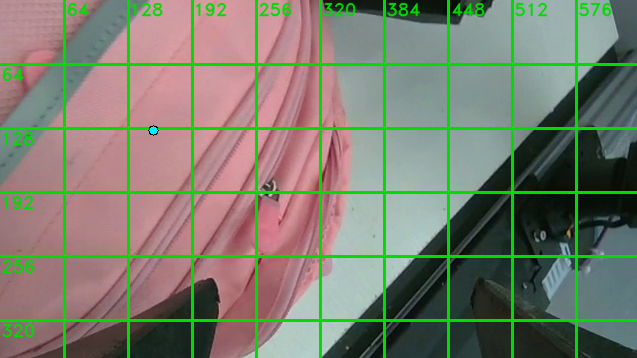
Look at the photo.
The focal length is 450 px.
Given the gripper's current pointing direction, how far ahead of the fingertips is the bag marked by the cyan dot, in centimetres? 5.9 cm
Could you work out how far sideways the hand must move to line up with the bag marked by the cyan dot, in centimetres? left by 7.1 cm
